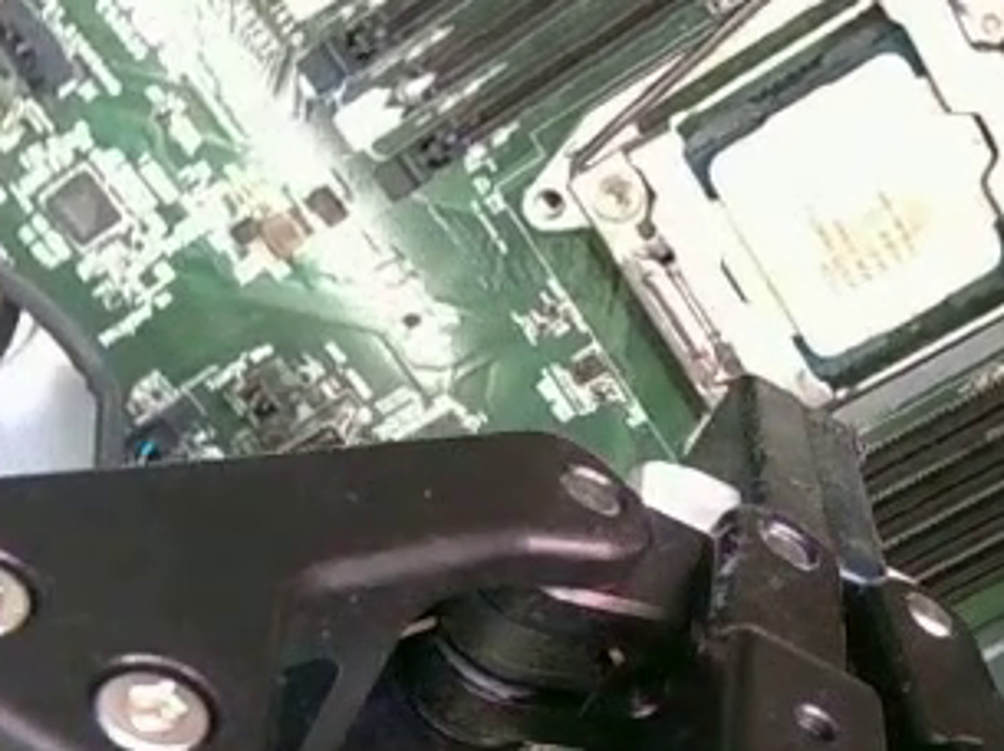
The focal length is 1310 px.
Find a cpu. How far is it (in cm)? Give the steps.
Pixel: (867, 219)
Endpoints: (799, 81), (945, 332)
Size in the image = sqrt((945 - 799)^2 + (332 - 81)^2) = 290 px
True size ≈ 5.2 cm
Depth = focal length * true size / size in the image = 1310 * 5.2 / 290 = 23.5 cm
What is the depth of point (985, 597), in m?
0.27
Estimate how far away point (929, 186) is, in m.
0.23
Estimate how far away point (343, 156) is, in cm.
23.7
